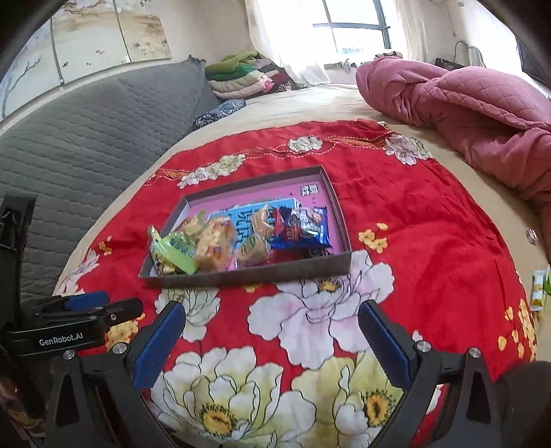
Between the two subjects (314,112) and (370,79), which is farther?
(314,112)

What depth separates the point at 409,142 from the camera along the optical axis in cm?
40.3

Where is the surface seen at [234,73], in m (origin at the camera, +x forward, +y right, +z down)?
(1.414, -0.344, -1.486)

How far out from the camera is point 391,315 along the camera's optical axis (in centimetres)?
17.8

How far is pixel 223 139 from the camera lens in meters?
0.691

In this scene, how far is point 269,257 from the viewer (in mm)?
261

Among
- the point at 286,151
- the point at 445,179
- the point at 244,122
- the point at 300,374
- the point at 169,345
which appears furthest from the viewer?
the point at 244,122

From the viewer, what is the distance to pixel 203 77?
1.327 meters

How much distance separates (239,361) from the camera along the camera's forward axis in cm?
18.7

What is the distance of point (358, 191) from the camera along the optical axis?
330mm

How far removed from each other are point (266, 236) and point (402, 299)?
0.186 meters

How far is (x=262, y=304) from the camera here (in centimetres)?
23.5

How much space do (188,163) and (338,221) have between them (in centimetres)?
57.0

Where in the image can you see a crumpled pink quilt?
[475,103]

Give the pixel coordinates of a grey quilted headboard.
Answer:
[86,138]

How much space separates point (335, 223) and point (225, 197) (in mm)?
240

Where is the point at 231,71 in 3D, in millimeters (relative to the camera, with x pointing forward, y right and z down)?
(1399, -365, -1494)

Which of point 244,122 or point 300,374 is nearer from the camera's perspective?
point 300,374

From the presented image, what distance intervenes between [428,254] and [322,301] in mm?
146
